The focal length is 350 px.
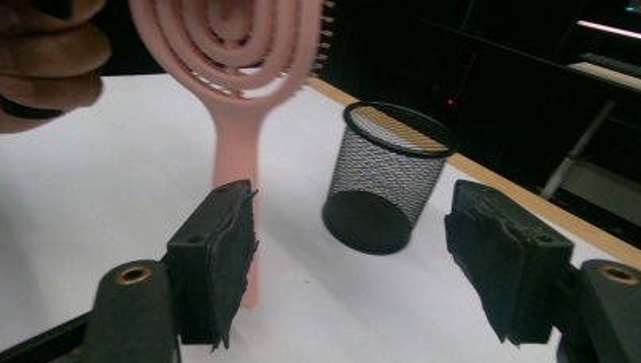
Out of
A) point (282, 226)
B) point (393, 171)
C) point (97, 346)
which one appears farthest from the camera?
point (282, 226)

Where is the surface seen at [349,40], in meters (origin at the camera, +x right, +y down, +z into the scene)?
(0.129, -0.631, 1.546)

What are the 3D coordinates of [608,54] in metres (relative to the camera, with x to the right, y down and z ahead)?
(1.083, -0.476, 1.281)

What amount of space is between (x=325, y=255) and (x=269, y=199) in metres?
0.078

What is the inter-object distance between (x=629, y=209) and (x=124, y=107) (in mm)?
1792

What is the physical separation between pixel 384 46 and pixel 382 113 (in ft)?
4.926

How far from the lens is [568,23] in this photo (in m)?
1.283

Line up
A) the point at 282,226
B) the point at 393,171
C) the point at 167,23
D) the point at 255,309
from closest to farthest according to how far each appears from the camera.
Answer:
the point at 167,23
the point at 255,309
the point at 393,171
the point at 282,226

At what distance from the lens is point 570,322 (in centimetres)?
6.4

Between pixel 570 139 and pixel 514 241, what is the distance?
1.694 m

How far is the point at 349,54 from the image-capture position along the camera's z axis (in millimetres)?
1587

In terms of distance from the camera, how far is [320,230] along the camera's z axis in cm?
29.3

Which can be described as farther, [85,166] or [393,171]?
[85,166]

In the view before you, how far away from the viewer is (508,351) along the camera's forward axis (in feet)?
0.752

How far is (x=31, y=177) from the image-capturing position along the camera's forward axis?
27.5 cm

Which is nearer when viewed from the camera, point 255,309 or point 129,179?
point 255,309

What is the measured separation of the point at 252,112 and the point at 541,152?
1.711 m

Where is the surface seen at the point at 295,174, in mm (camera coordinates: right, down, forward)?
(-26, -7, 358)

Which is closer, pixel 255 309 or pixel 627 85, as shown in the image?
pixel 255 309

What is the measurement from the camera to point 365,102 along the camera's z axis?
287mm

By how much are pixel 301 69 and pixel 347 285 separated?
0.169 metres

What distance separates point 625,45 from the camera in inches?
48.88

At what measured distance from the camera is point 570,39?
1299 millimetres
